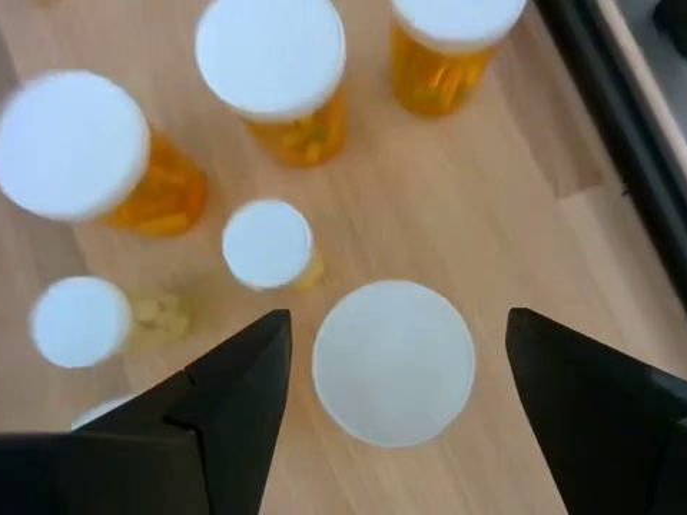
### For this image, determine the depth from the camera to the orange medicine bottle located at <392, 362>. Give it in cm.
That's 12.6 centimeters.

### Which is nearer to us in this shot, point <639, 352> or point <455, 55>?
Going with point <455, 55>.

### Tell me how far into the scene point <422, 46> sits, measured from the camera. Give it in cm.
14.6 centimeters from the camera.

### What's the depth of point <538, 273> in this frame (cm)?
Close to 19.1 centimeters.

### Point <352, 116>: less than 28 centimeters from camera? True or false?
True.

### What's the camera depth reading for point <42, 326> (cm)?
That's 13.8 centimeters.

